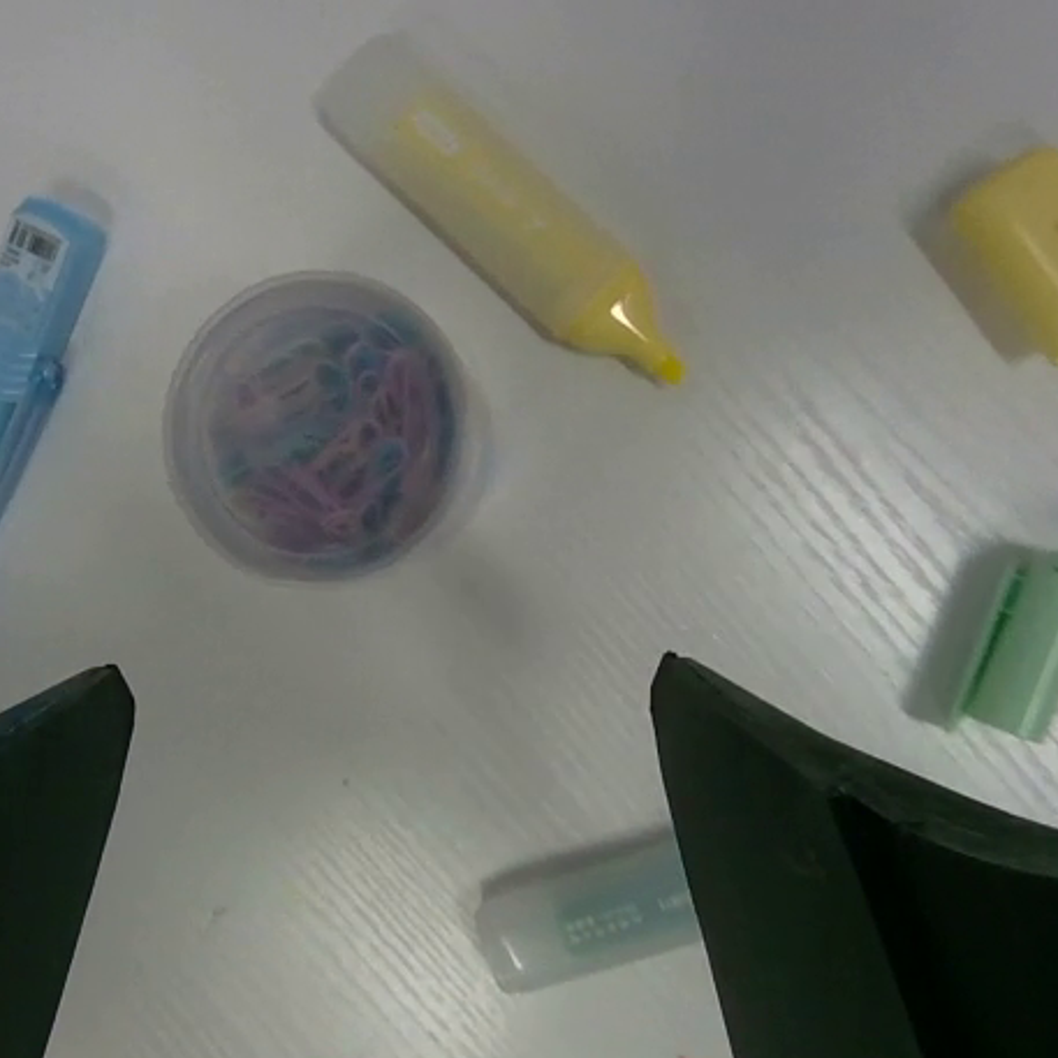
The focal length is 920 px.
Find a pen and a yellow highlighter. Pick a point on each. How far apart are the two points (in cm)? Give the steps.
Pen: at (3, 376), depth ≈ 21.8 cm
Yellow highlighter: at (387, 105), depth ≈ 20.5 cm
Gap in the image plane ≈ 10.9 cm
Depth gap = 21.8 - 20.5 = 1.3 cm
Total distance = √(gap in the image plane² + depth gap²) = √(10.9² + 1.3²) = 11.0 cm
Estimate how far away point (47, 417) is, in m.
0.23
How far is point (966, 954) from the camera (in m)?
0.06
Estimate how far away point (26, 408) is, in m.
0.22
